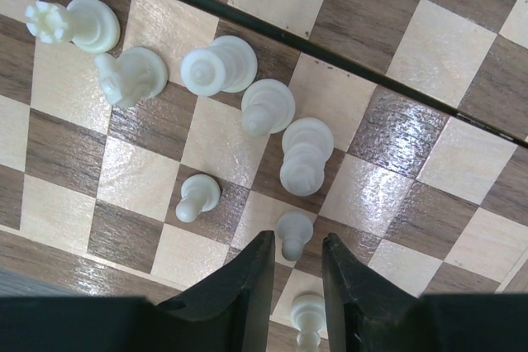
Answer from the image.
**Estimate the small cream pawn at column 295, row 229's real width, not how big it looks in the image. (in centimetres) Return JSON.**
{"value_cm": 1.4}

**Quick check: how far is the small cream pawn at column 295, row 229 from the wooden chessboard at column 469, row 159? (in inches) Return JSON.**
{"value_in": 3.0}

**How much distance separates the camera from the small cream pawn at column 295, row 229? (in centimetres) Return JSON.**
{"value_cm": 15.0}

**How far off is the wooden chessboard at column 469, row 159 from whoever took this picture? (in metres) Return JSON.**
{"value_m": 0.142}

